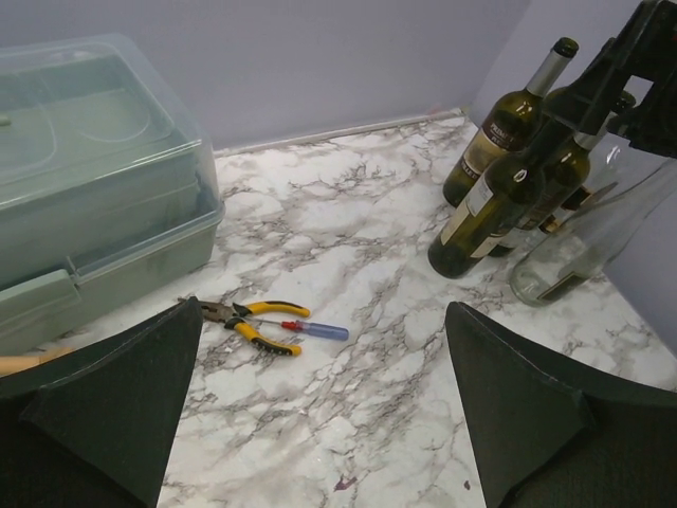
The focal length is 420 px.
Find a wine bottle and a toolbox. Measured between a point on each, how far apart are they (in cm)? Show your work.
Wine bottle: pixel (511, 185), depth ≈ 48.5 cm
Toolbox: pixel (111, 209), depth ≈ 37.0 cm
Offset across the image ≈ 40.9 cm
Depth offset = 48.5 - 37.0 = 11.5 cm
Straight-line distance = √(offset across the image² + depth offset²) = √(40.9² + 11.5²) = 42.5 cm
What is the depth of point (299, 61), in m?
0.61
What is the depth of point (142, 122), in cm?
38.4
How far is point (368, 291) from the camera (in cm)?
58.9
